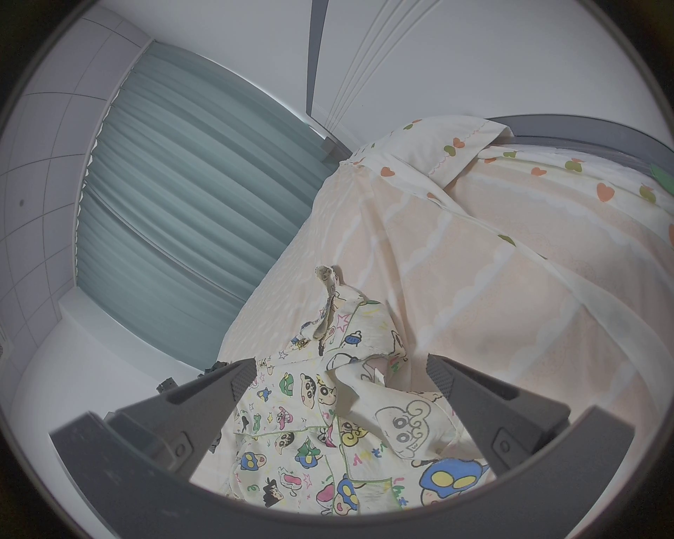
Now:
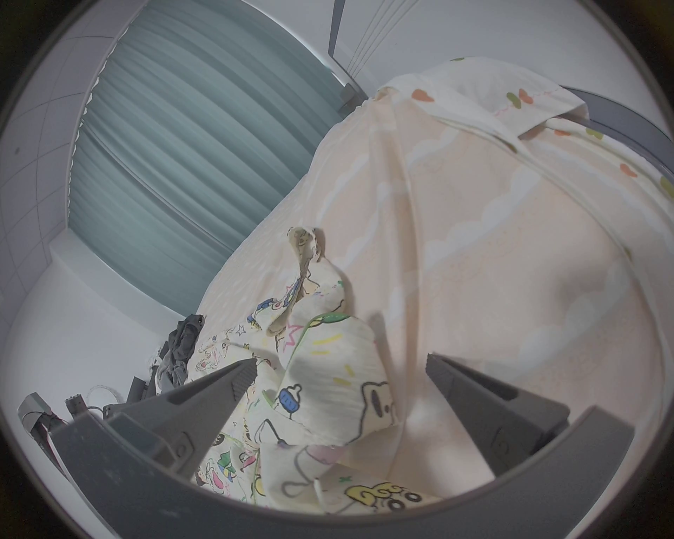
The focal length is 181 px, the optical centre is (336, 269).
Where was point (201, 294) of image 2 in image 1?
[218, 344]
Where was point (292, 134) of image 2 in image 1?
[285, 187]
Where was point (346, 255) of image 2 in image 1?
[358, 281]
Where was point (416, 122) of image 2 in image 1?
[386, 193]
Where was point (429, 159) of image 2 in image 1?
[396, 217]
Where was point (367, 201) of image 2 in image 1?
[365, 247]
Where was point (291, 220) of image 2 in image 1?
[305, 265]
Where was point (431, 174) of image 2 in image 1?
[398, 226]
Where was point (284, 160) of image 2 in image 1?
[281, 212]
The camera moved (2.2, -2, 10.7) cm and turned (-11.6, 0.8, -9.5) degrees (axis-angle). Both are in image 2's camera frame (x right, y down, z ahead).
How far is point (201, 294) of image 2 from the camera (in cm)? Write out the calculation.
In image 1: (218, 344)
Lens distortion: too large to triangulate
Estimated depth ≈ 201.2 cm
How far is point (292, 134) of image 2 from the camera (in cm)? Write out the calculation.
In image 1: (285, 187)
Lens distortion: too large to triangulate
Estimated depth ≈ 113.7 cm
